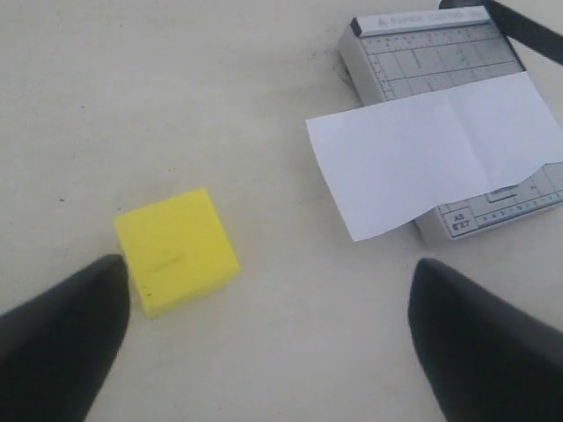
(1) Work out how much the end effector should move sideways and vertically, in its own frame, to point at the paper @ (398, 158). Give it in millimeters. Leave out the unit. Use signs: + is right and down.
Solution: (108, 31)
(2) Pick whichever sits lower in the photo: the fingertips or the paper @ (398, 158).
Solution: the fingertips
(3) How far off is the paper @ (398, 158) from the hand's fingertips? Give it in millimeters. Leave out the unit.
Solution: 270
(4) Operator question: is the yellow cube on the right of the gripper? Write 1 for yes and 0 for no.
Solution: 0
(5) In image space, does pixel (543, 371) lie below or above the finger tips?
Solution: below
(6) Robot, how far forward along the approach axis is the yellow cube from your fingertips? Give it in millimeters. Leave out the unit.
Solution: 128
